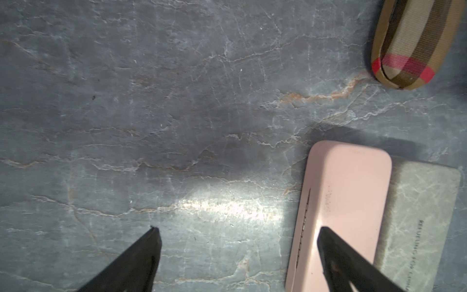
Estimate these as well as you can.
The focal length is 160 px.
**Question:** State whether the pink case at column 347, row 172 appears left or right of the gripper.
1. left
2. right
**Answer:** 2

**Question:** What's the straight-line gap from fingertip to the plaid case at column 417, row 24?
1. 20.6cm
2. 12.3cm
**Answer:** 1

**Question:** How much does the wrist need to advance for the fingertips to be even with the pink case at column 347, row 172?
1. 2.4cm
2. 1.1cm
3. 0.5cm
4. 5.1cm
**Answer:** 4

